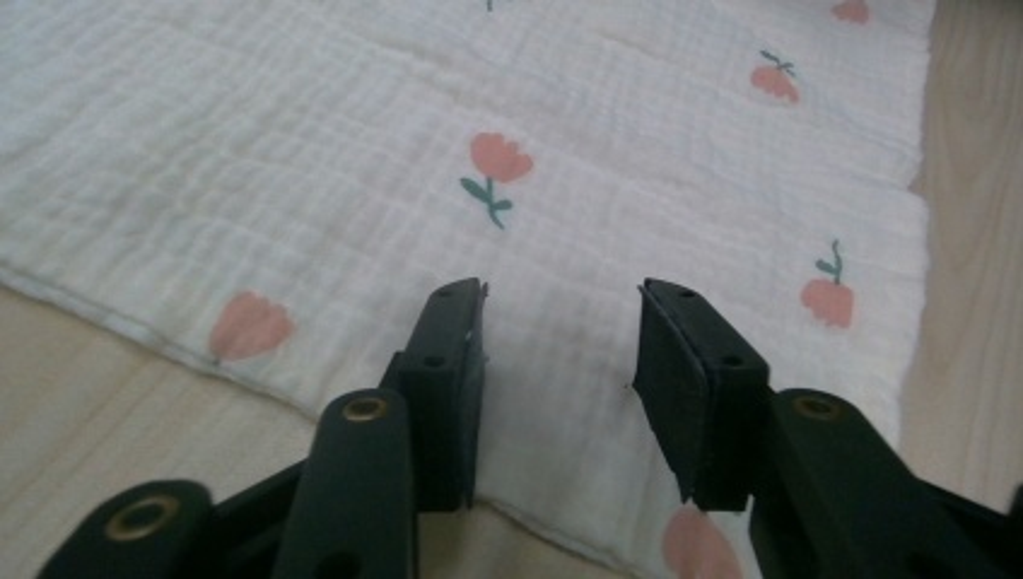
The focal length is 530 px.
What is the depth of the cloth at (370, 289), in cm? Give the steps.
True span ≈ 22.3 cm
Opposite edges: (18, 289), (922, 289)
Span in the image = 922 − 18 = 904 px
Distance from the camera = focal length × true span / span in the image = 530 × 22.3 / 904 = 13.1 cm
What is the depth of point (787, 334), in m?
0.135
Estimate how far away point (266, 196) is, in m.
0.122
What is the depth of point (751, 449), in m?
0.074
